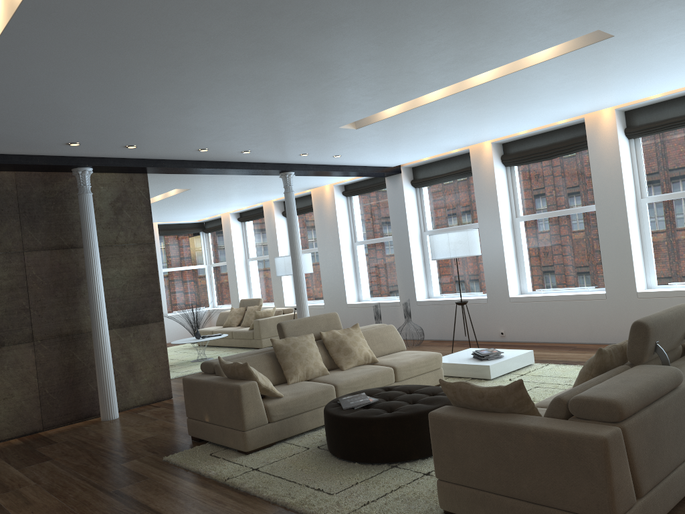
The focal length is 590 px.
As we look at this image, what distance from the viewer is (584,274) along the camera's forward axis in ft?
27.3

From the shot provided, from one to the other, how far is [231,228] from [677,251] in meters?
9.89

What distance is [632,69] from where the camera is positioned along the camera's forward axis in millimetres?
5715

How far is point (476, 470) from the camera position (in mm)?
3069

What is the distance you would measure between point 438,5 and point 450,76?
1.59 metres

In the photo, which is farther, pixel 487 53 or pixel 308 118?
pixel 308 118

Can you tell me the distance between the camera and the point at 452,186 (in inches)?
390

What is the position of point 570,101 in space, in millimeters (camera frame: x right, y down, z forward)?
(2606, -1774, 6767)

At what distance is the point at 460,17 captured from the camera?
3.95 m

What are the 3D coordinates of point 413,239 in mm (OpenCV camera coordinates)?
(1236, -296, 10289)

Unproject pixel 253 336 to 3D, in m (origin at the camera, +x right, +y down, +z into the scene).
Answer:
(-1.71, 1.53, 11.42)

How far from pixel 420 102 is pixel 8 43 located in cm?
387

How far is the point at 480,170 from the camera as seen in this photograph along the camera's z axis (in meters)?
9.05

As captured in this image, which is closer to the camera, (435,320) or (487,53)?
(487,53)

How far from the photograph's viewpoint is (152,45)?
3811 mm

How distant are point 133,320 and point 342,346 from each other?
2863 millimetres

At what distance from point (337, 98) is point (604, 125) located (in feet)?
13.1

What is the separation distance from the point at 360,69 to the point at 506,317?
17.5 ft

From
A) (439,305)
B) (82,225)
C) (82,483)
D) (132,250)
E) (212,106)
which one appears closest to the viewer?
(82,483)

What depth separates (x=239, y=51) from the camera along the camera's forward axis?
409cm

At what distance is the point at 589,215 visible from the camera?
8190mm

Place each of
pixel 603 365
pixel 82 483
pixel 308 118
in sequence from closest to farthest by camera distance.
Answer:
pixel 603 365, pixel 82 483, pixel 308 118
